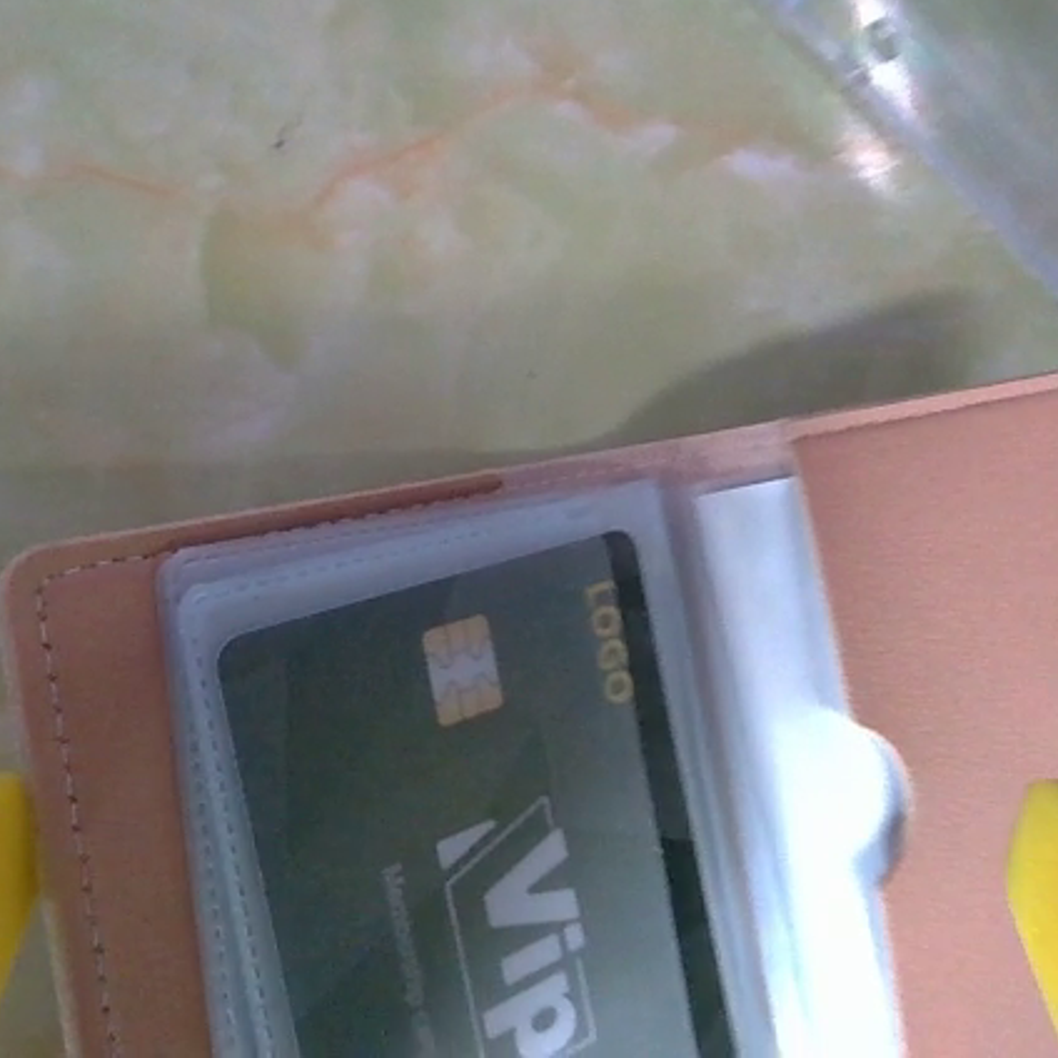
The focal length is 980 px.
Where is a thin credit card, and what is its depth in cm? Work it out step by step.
Position in the image: (455, 752)
Edge pixels: (263, 875), (679, 792)
Size in the image = sqrt((679 - 263)^2 + (875 - 792)^2) = 424 px
True size: about 4.6 cm
Depth = focal length * true size / size in the image = 980 * 4.6 / 424 = 10.6 cm
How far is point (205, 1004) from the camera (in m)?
0.098
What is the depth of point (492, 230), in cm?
13.5
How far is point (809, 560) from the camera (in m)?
0.122
